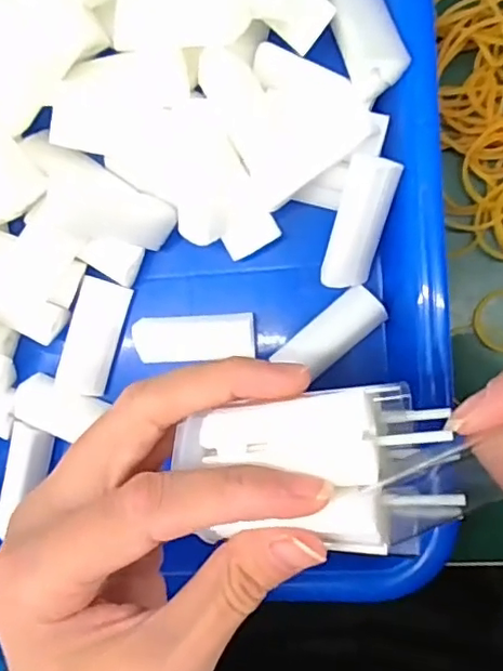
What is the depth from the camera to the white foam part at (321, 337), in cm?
23.3
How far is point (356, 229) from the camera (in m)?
0.211
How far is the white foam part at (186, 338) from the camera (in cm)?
23.8
